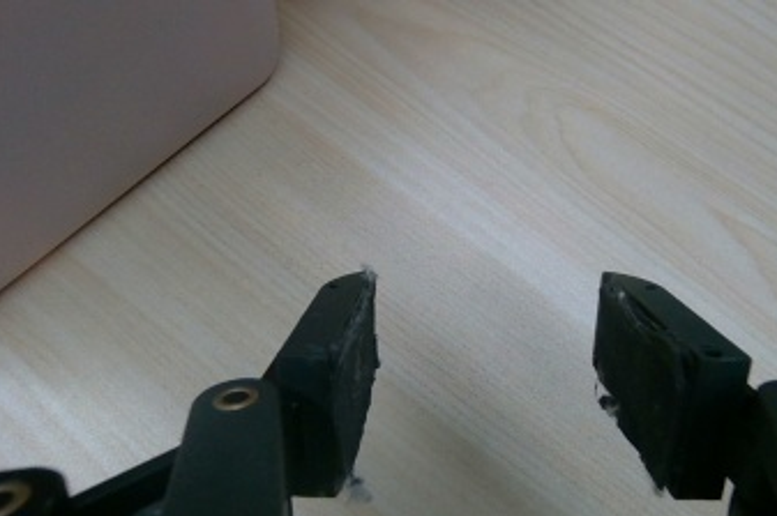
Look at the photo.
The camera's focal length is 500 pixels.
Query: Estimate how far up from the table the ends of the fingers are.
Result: 43 mm.
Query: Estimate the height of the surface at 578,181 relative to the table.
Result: 0 mm.
